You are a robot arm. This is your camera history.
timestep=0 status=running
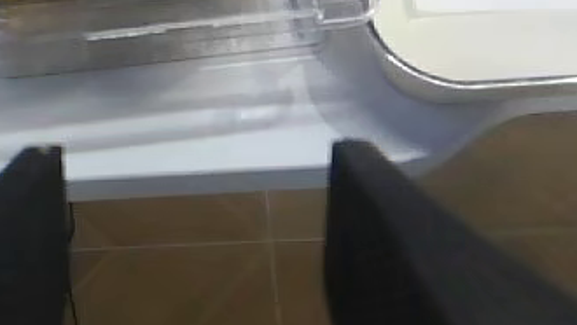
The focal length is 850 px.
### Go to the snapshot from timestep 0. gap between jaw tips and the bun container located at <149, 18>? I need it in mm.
134 mm

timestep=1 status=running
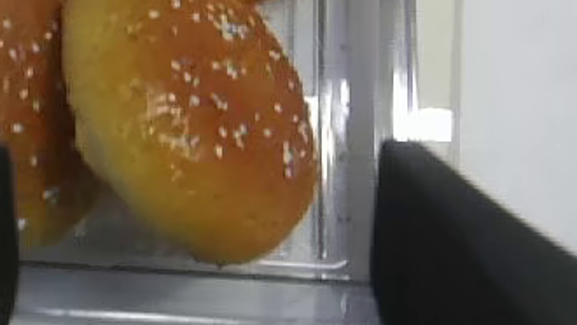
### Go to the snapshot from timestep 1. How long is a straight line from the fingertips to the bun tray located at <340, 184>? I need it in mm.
166 mm

